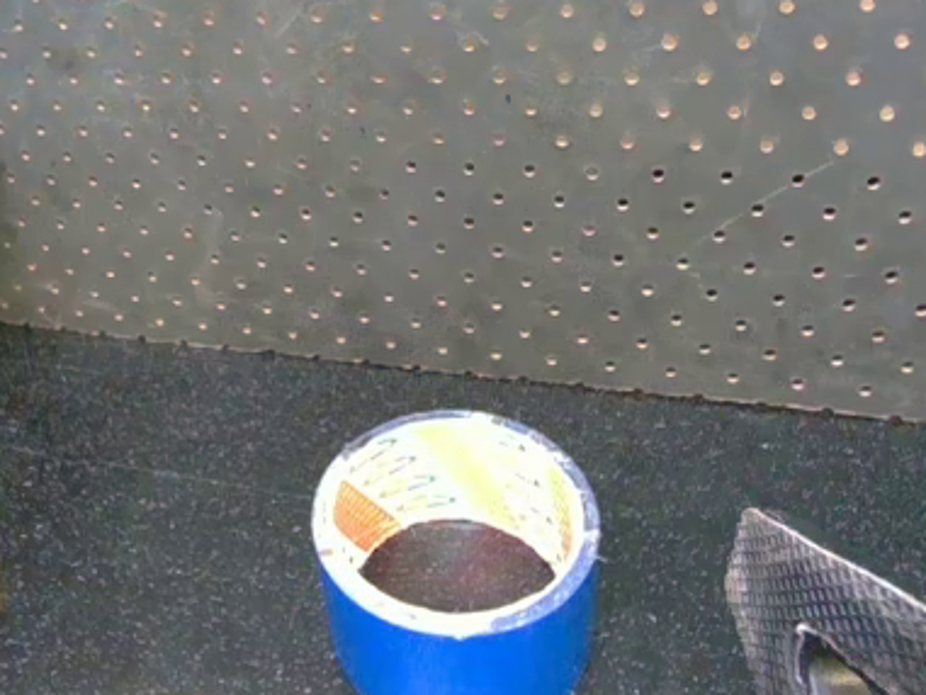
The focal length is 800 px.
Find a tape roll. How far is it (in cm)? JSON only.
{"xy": [448, 467], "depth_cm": 29.3}
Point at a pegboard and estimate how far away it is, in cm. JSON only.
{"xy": [686, 132], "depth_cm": 31.4}
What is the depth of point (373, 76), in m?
0.344
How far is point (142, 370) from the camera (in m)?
0.417
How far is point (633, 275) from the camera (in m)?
0.345
